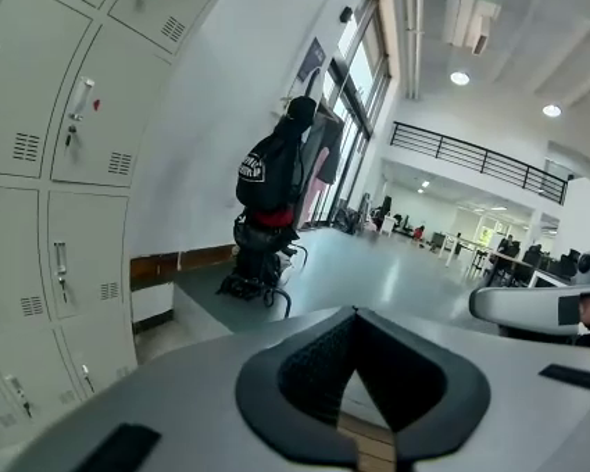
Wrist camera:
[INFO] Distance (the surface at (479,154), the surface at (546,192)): 2.50 m.
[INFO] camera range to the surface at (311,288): 1.98 m.
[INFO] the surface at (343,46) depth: 2.29 m.
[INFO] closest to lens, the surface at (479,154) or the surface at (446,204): The surface at (479,154).
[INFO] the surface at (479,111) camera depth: 3.90 m.
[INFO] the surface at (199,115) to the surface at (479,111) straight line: 7.11 m.
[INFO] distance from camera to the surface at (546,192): 3.21 m.
